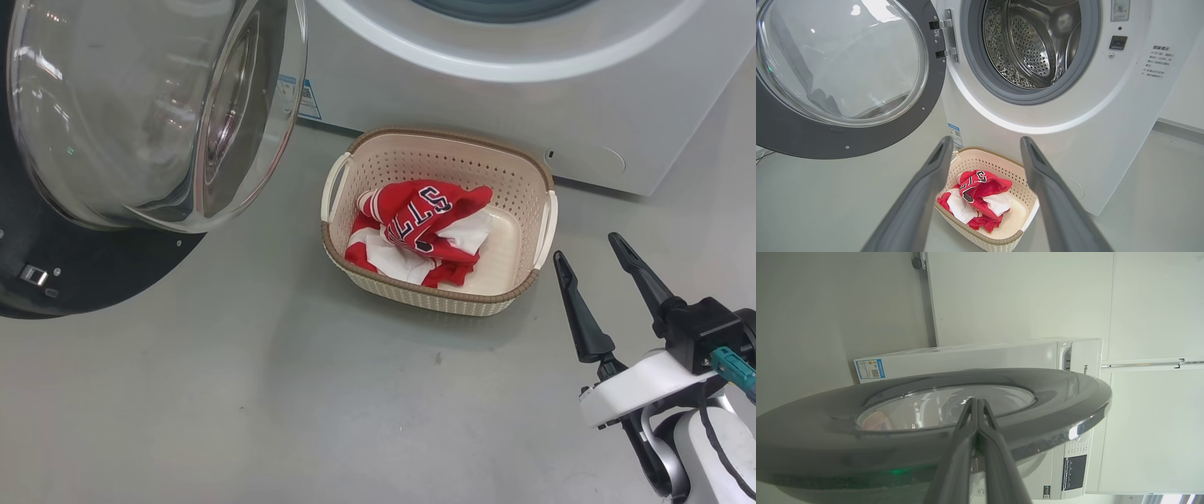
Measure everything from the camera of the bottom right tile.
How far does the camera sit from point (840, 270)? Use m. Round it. 0.62
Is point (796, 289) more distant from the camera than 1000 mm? No.
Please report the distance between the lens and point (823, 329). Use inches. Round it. 21
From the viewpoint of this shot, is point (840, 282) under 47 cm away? No.
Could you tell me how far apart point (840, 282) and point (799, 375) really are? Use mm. 386
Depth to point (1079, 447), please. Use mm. 485
